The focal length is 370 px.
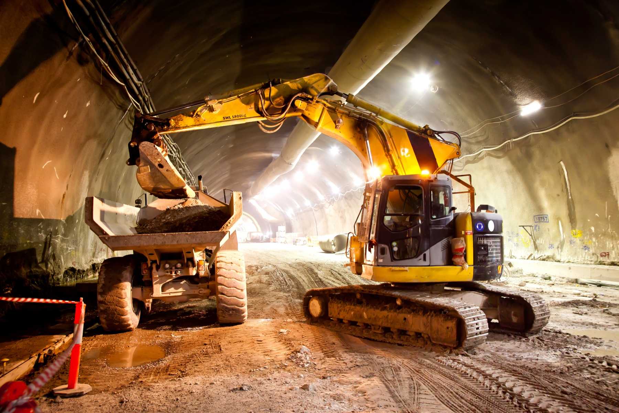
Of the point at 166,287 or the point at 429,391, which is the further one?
the point at 166,287

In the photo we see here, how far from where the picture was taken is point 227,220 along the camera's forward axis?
17.8ft

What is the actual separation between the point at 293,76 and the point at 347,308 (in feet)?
27.8

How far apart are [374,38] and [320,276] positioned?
21.7ft

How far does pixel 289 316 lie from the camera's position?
20.4 ft

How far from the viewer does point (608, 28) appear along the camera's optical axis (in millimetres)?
7004

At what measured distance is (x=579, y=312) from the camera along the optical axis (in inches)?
237

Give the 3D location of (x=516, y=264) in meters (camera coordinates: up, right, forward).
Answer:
(-1.72, 6.11, 10.78)

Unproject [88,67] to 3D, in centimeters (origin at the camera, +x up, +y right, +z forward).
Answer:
(217, -345, 570)

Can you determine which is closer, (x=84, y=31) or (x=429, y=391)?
(x=429, y=391)

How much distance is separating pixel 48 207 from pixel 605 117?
438 inches

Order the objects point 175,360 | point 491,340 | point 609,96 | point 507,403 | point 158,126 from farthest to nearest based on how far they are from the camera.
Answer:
point 609,96, point 158,126, point 491,340, point 175,360, point 507,403

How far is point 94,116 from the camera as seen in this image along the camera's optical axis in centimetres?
659

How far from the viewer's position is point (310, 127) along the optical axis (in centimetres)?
1199

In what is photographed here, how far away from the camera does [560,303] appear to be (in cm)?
665

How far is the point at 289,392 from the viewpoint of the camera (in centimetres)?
308

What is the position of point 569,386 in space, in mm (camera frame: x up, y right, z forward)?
(-1579, 2282, 3205)

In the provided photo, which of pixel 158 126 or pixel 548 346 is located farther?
pixel 158 126

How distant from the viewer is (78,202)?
24.1 feet

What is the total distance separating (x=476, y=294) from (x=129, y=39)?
6.71 meters

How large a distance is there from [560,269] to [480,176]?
3.71m

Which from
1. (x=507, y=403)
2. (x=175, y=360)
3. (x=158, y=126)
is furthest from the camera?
(x=158, y=126)

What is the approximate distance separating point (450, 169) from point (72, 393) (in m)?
5.70
